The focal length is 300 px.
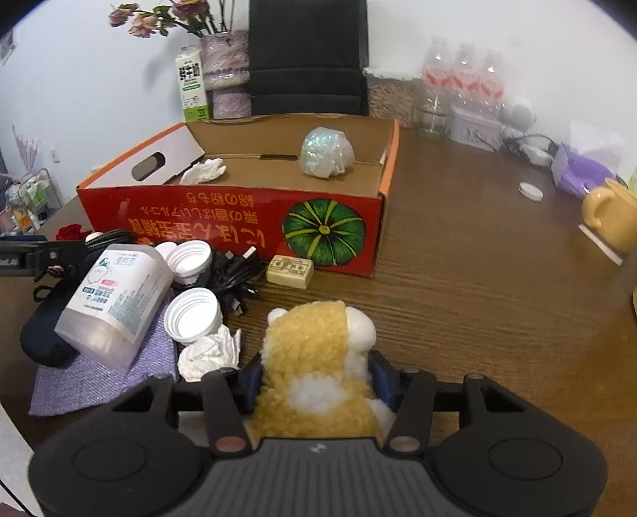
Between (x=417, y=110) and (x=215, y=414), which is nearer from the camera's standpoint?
(x=215, y=414)

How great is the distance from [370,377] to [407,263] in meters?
0.145

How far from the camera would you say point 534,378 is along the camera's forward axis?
15.6 centimetres

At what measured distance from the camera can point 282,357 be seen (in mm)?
113

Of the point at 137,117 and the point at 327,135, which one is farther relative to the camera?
the point at 137,117

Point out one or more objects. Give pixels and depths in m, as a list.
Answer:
- wooden table (477,278): 0.222 m

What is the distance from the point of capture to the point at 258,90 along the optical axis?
54.4 cm

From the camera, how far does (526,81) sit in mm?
418

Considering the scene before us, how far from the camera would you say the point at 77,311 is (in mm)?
146

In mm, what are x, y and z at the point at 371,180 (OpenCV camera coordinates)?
(63, -128, 338)

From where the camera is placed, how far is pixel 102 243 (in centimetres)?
20.3

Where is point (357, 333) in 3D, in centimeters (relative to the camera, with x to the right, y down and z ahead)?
(1.5, 1.9, 11.8)

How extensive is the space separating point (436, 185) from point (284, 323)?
30.5cm

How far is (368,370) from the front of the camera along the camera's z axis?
11.4 cm

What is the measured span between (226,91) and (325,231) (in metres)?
0.599

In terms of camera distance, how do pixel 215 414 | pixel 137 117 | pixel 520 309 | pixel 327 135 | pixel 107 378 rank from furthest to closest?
pixel 137 117 > pixel 327 135 > pixel 520 309 > pixel 107 378 > pixel 215 414

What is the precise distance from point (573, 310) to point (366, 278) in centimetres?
19.7

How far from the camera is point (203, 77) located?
0.549 metres
